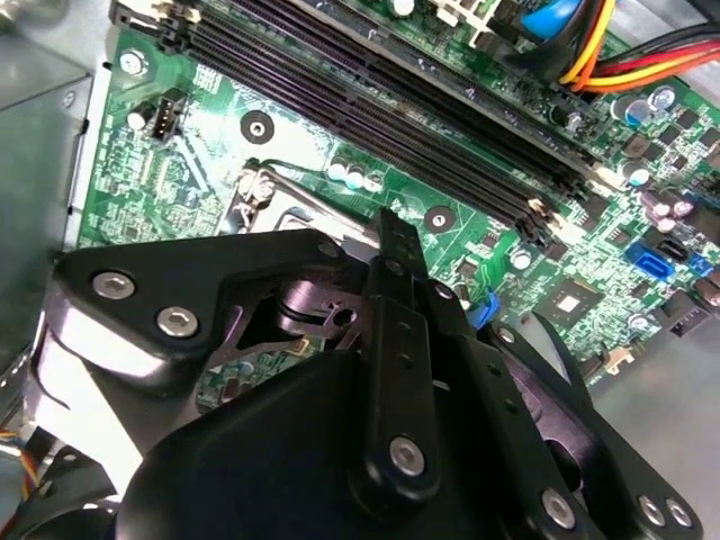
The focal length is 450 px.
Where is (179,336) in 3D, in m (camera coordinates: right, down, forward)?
(-0.028, 0.011, 0.069)

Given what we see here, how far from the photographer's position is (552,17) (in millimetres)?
110

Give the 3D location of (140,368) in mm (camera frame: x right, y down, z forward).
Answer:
(-33, 15, 67)

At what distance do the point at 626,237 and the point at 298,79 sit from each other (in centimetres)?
13.7

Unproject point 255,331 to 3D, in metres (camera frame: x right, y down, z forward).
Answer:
(-0.025, 0.016, 0.110)

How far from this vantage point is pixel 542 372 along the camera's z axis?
4.47 inches

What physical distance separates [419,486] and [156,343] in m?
0.043

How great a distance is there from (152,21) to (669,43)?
0.135 m

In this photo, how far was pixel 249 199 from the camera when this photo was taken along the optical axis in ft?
0.548

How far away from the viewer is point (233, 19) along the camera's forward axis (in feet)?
0.447

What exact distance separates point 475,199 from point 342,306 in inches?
2.90

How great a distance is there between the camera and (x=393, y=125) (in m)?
0.150

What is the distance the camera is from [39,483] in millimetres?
161

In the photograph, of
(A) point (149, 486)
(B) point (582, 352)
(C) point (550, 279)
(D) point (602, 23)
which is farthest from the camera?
(B) point (582, 352)

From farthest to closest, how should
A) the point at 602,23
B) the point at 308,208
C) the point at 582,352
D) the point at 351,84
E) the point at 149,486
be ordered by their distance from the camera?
the point at 582,352
the point at 308,208
the point at 351,84
the point at 602,23
the point at 149,486

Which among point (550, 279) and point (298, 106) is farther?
point (550, 279)

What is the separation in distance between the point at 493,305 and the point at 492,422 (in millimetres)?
102

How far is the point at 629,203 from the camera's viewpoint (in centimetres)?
16.8

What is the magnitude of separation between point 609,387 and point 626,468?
0.491ft

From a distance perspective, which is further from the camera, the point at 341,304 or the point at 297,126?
the point at 297,126

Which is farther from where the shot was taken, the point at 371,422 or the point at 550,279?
the point at 550,279

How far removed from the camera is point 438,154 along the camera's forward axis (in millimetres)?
155

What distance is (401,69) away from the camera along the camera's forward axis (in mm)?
138
